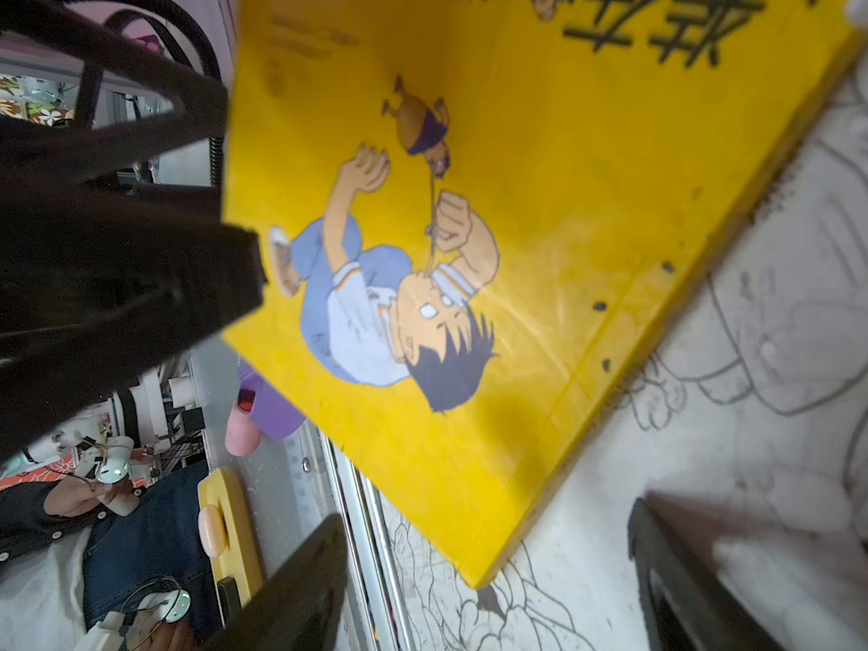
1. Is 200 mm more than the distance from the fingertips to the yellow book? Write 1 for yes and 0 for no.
1
